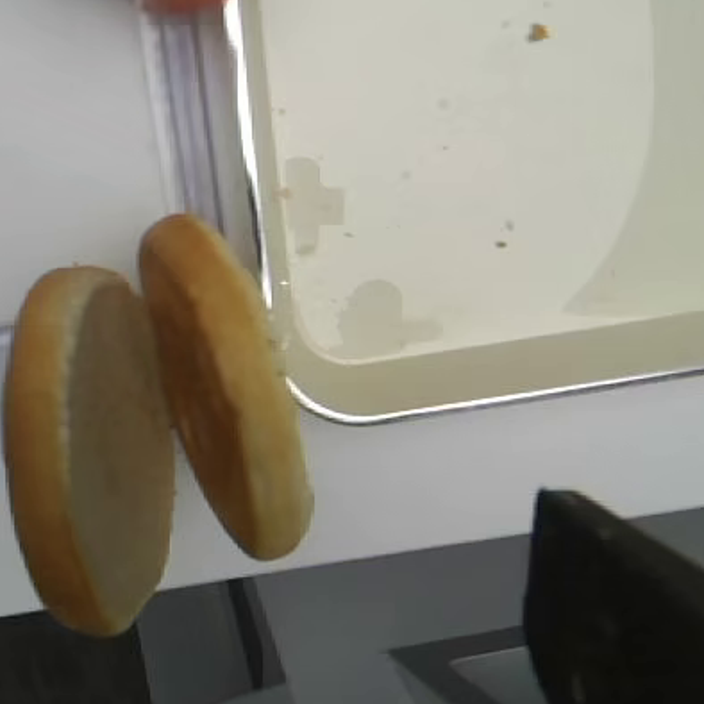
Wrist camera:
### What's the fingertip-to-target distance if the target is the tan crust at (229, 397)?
6.7 cm

